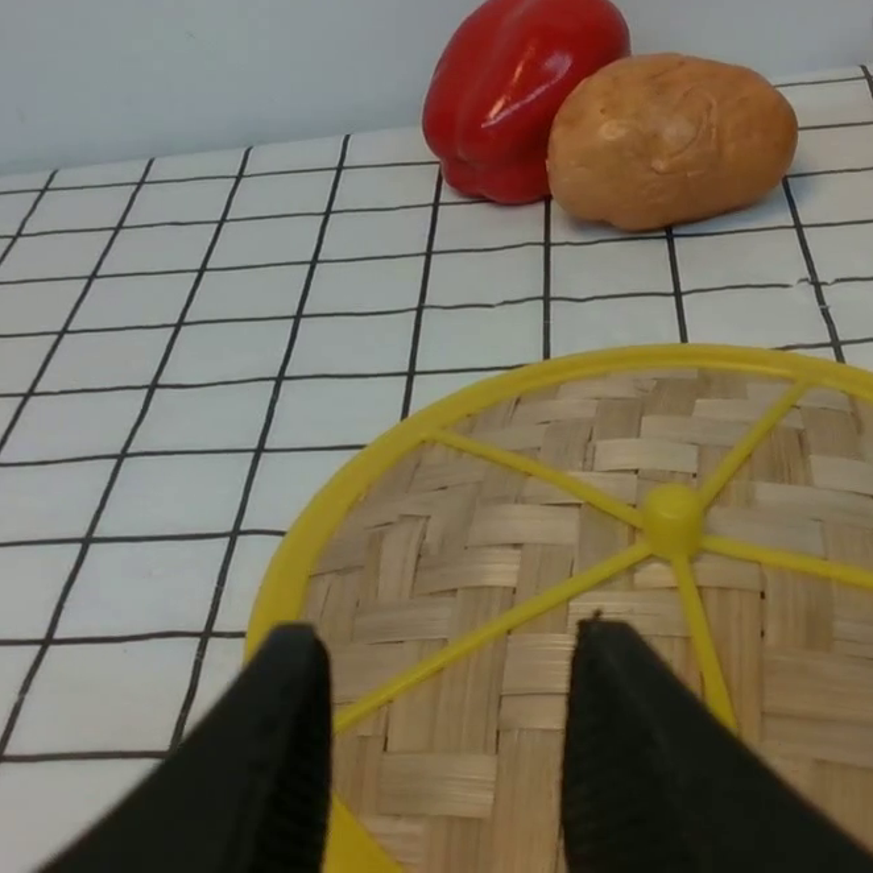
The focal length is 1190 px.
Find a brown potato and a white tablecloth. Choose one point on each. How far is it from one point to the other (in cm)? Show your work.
Brown potato: at (674, 141), depth ≈ 42.0 cm
White tablecloth: at (8, 413), depth ≈ 42.3 cm
Offset in the image plane ≈ 25.4 cm
Depth offset = 42.3 - 42.0 = 0.3 cm
Distance = sqrt(offset in the image plane^2 + depth offset^2) = sqrt(25.4^2 + 0.3^2) = 25.4 cm
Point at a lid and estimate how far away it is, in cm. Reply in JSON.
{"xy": [839, 702], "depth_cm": 25.3}
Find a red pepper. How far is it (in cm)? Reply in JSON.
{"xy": [516, 82], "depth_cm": 45.4}
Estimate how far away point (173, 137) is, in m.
0.57
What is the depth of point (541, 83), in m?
0.45
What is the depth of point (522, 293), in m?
0.44
